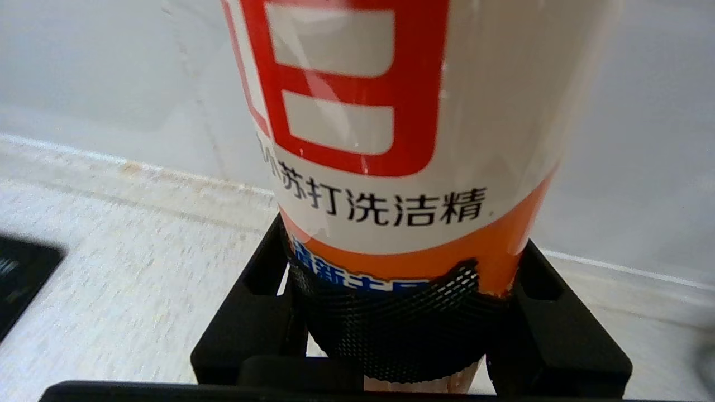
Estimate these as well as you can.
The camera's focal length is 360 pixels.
Tell me the distance from the viewpoint to the point at (698, 268). [inches] Just the number.
12.3
How far is the point at (38, 223) located from the point at (652, 156), in inches? Just the number.
19.0
20 in: is the point at (50, 269) farther than that from the camera?
no
Given the point at (675, 292) and the point at (652, 156), return the one closer to the camera.
point at (652, 156)
Estimate how far from the lens the point at (38, 223) is. [inches] Just the number.
12.3
How far apart, point to point, are the point at (19, 183) and the point at (675, 292), in inches? Just the number.
23.9
Between the point at (683, 160) and the point at (19, 183), which is at greater depth?
point at (19, 183)
